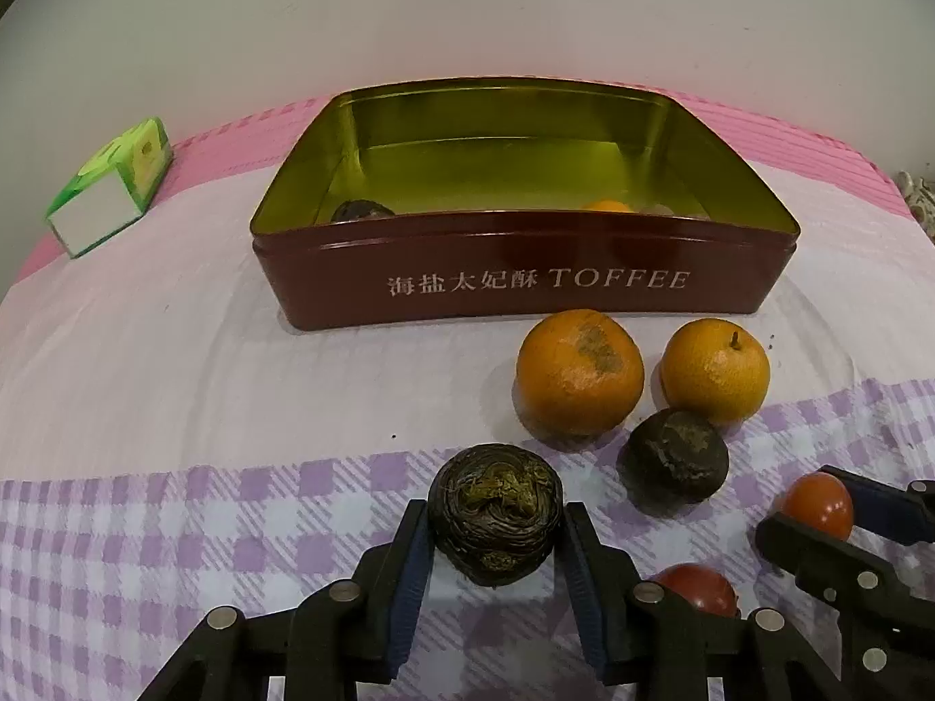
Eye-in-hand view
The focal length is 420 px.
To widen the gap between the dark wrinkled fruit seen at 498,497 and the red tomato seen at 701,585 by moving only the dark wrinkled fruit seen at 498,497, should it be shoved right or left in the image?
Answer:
left
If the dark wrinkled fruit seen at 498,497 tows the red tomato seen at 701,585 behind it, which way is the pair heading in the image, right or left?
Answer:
left
